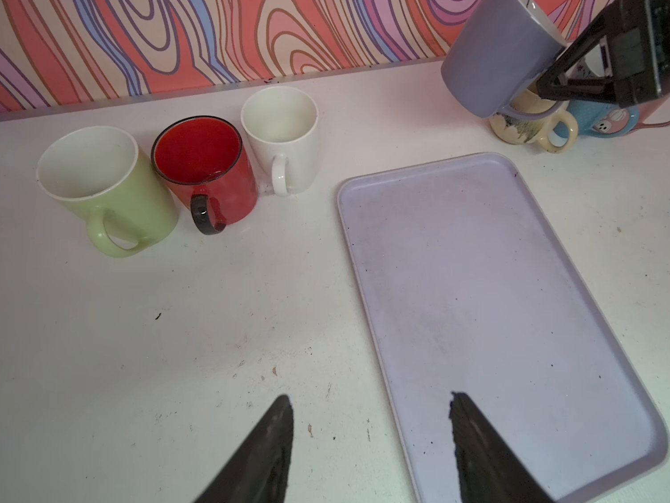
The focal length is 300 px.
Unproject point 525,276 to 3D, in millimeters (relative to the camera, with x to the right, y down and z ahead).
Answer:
(240, 29, 346)

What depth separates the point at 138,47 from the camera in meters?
0.46

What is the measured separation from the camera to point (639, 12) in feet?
0.53

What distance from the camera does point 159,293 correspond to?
0.36 m

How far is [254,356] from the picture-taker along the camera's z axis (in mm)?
326

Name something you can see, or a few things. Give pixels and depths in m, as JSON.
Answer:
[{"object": "mug", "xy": [492, 50], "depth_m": 0.245}]

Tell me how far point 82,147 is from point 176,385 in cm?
23.6

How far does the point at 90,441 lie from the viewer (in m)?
0.30

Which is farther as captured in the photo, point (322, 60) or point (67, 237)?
point (322, 60)

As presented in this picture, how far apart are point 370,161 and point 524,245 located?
9.31 inches

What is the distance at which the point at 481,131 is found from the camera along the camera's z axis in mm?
450

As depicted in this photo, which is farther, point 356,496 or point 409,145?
point 409,145

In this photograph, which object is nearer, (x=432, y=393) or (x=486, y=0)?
(x=486, y=0)

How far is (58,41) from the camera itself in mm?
437

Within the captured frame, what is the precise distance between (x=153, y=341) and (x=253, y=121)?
0.24 meters

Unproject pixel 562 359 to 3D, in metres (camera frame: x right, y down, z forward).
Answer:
(0.256, 0.113, 0.306)

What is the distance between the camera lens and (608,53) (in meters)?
0.18

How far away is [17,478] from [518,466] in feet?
1.34
